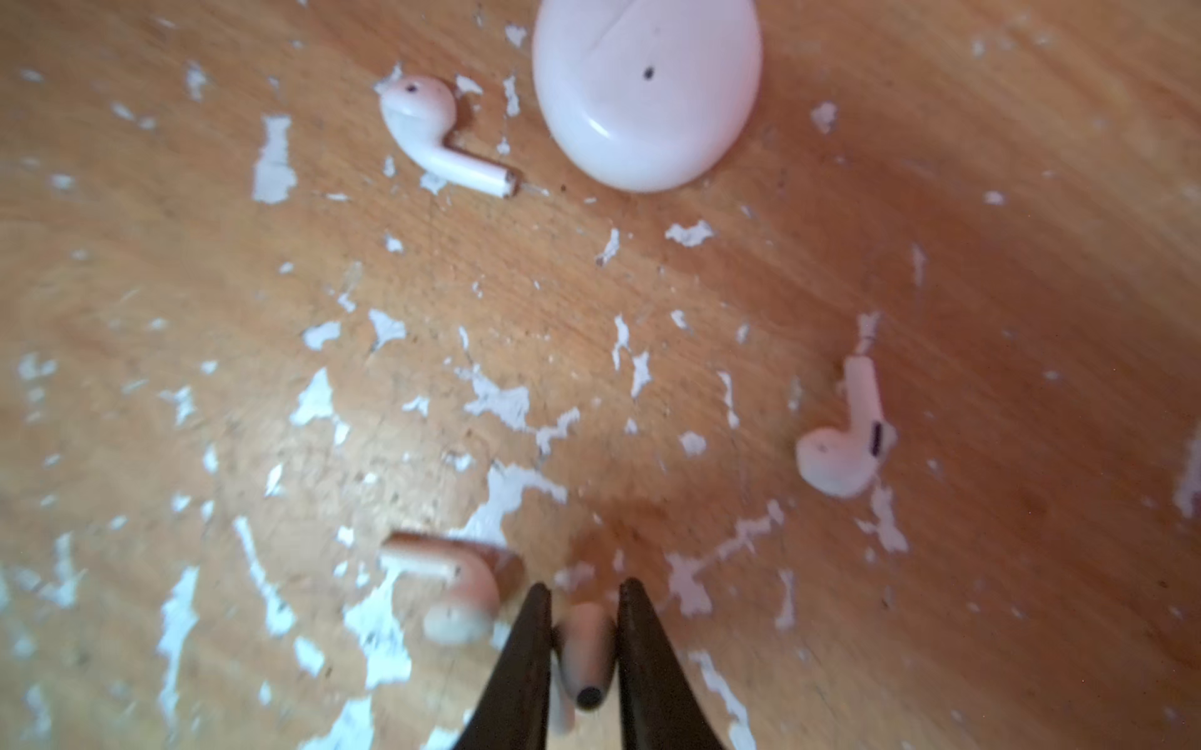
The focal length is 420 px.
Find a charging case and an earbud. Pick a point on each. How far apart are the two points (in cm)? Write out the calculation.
Charging case: pixel (648, 71), depth ≈ 8.4 cm
Earbud: pixel (419, 100), depth ≈ 9.0 cm
Gap in the image plane ≈ 4.8 cm
Depth gap = 9.0 − 8.4 = 0.6 cm
Straight-line distance = √(gap in the image plane² + depth gap²) = √(4.8² + 0.6²) = 4.8 cm
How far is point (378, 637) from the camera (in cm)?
10.6
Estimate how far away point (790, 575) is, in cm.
11.2
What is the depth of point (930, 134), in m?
0.109
